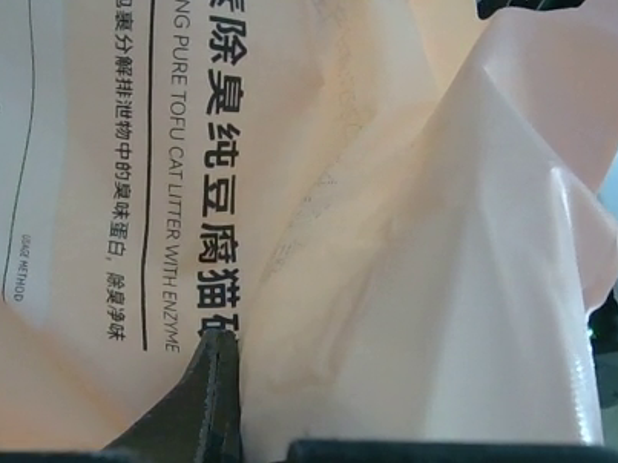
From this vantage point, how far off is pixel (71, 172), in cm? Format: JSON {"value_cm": 14.8}
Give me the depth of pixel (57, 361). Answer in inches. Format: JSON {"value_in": 5.6}
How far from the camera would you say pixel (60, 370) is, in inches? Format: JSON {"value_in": 5.6}
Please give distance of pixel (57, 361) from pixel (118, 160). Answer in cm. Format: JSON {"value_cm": 5.2}
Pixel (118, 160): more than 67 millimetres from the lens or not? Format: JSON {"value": true}
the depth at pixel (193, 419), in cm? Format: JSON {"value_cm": 8.4}
